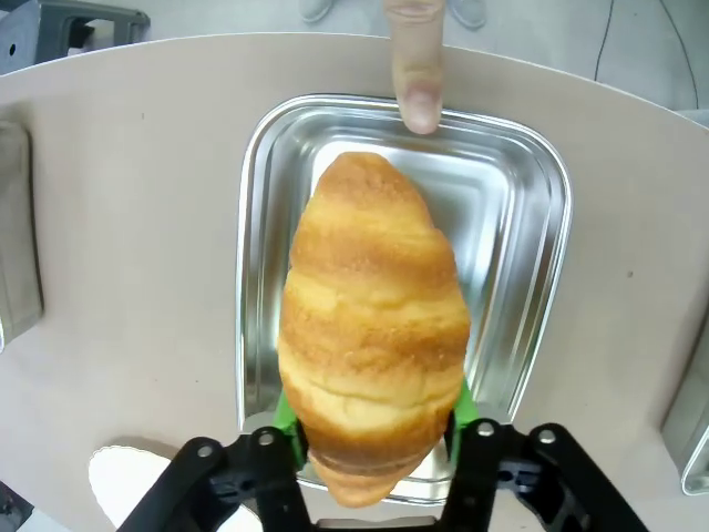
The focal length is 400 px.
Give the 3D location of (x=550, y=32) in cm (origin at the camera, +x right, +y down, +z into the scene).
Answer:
(53.2, -66.0, 86.1)

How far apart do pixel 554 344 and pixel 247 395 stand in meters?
0.169

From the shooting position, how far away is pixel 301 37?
180 mm

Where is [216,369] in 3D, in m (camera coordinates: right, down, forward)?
(-0.091, 0.062, 0.246)

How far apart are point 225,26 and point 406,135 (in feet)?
3.621

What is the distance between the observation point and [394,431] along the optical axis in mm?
103

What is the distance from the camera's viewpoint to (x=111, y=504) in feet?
1.032

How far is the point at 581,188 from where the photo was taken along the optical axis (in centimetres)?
18.1

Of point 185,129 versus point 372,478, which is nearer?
point 372,478

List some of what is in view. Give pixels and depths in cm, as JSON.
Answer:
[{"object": "container", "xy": [536, 277], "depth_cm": 15.3}, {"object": "bread", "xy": [372, 321], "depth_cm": 10.0}]

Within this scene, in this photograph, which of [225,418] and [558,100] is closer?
[558,100]

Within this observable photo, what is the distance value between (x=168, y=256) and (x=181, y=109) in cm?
8.9

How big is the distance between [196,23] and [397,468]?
4.215 ft

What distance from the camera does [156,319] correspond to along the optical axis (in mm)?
244

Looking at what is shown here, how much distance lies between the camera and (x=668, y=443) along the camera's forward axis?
0.642 ft

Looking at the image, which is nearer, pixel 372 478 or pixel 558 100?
pixel 372 478

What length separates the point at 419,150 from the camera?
185 millimetres

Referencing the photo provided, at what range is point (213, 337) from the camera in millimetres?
240
